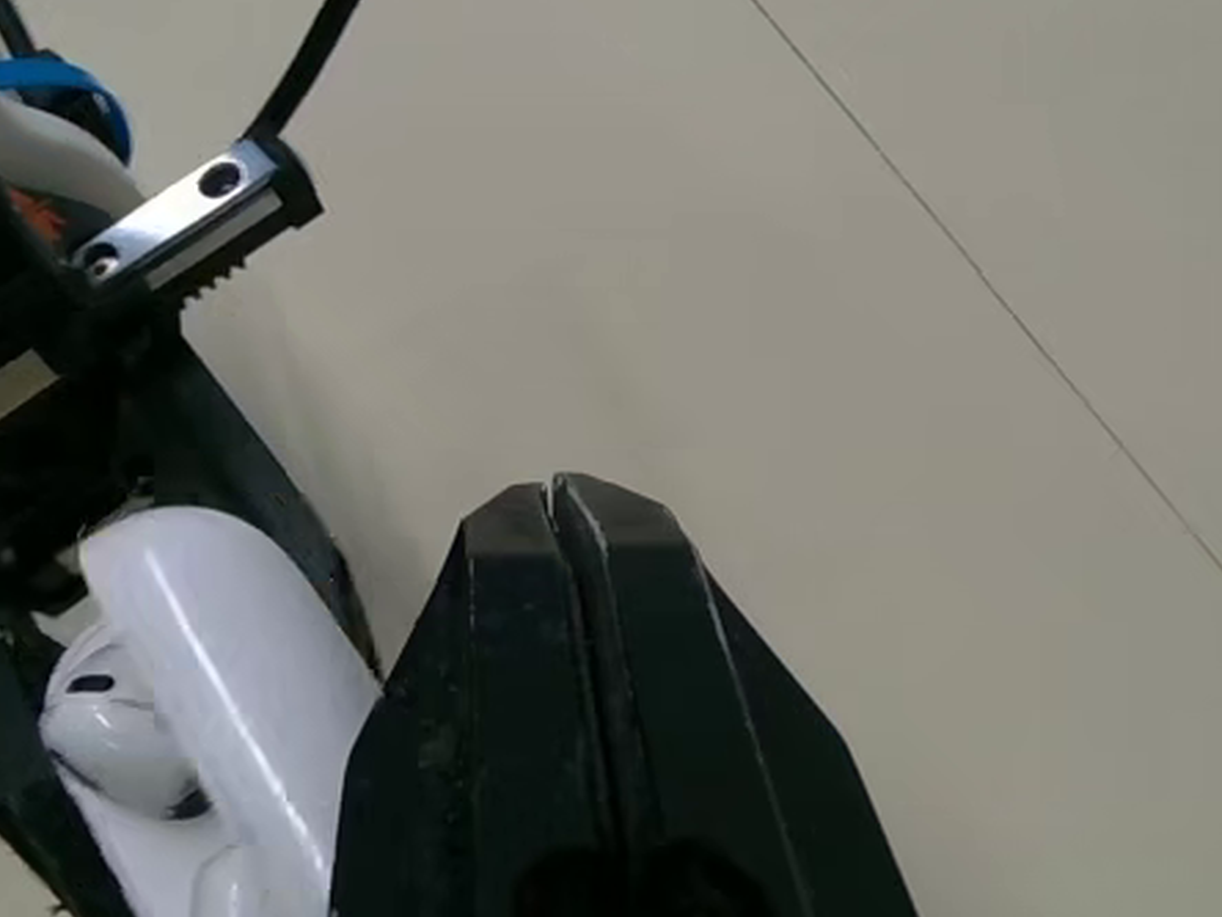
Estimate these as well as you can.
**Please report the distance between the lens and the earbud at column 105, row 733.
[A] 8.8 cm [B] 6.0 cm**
[A]

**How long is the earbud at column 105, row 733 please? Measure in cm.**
1.5 cm

